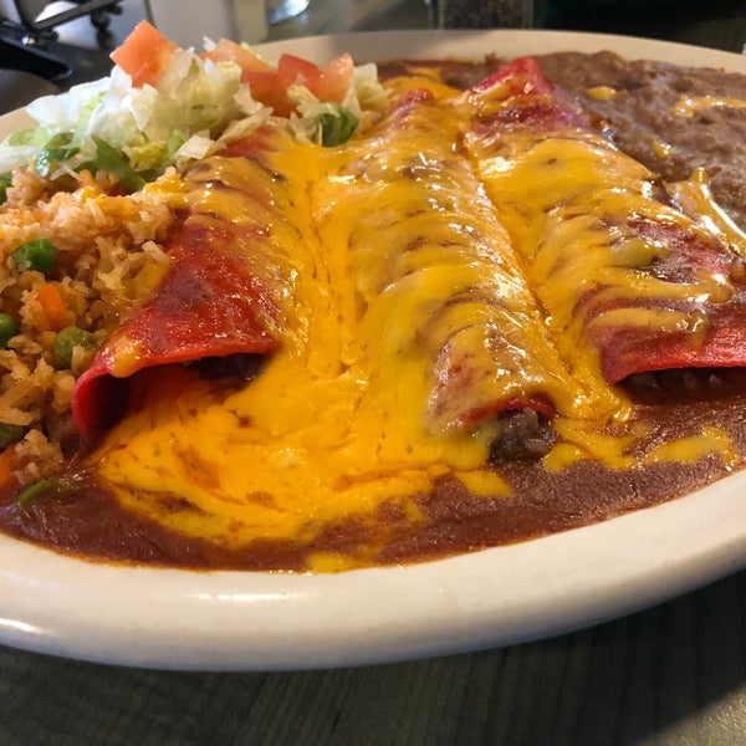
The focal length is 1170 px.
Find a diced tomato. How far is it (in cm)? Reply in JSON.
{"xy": [144, 54], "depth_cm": 28.2}
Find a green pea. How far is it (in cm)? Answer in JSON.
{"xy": [36, 256], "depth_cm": 22.2}
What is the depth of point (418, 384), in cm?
20.5
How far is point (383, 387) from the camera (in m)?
0.209
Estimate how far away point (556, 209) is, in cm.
23.7
